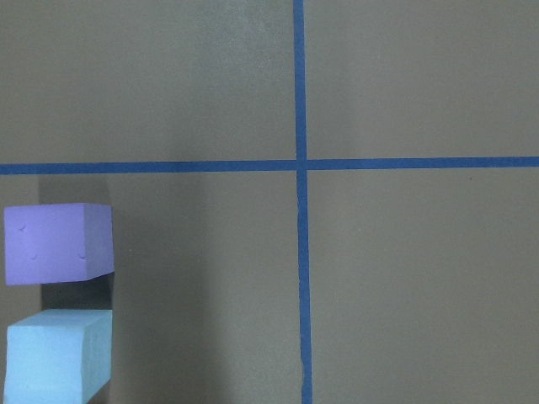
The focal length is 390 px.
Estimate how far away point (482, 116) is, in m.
0.383
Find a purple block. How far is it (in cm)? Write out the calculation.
Location: (56, 243)
Opposite edges: (57, 205), (60, 281)
Size in pixels = √((60 - 57)² + (281 - 205)²) = 76 px
Physical size ≈ 5.9 cm
Depth = focal length · physical size / size in pixels = 390 · 5.9 / 76 = 30.3 cm
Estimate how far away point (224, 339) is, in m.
0.360
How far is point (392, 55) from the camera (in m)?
0.382
